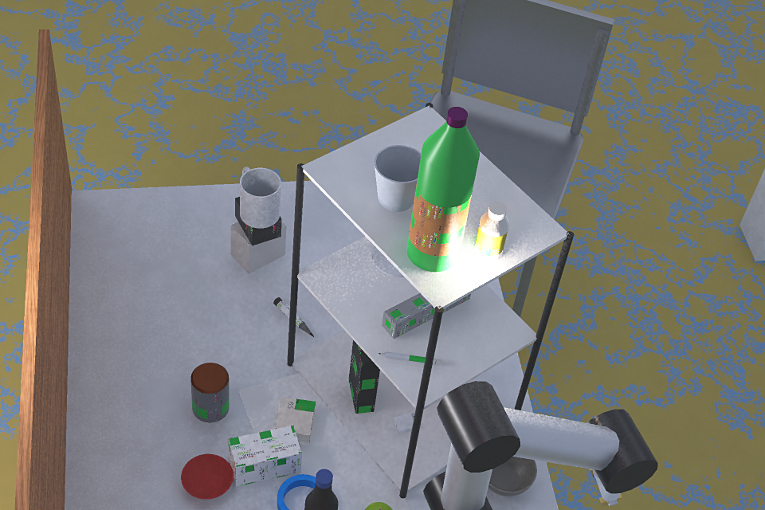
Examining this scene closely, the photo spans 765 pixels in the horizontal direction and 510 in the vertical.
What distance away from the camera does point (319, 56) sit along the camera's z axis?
432.3 centimetres

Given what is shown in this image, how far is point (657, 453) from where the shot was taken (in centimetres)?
338.2

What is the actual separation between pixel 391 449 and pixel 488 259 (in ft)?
1.946

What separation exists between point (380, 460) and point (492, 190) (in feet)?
2.059

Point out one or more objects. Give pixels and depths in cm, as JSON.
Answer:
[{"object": "cup", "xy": [397, 176], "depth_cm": 216.7}]

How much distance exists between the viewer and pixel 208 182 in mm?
3889

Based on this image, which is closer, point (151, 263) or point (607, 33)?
point (151, 263)

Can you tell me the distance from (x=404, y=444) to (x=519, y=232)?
0.597 meters

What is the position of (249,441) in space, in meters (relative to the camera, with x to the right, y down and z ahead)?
(-0.256, 0.357, 2.420)

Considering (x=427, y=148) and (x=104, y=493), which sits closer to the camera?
(x=427, y=148)

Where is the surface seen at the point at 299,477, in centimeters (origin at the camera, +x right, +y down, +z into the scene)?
(-16.0, 42.9, 243.1)

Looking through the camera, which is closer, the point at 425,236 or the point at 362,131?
the point at 425,236

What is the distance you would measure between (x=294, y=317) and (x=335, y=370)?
18.3 centimetres

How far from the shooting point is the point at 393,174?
7.094 feet

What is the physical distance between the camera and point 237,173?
392.6 centimetres

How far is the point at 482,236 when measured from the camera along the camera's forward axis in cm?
205.1

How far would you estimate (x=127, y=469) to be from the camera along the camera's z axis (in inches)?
96.02

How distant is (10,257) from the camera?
3.629 meters
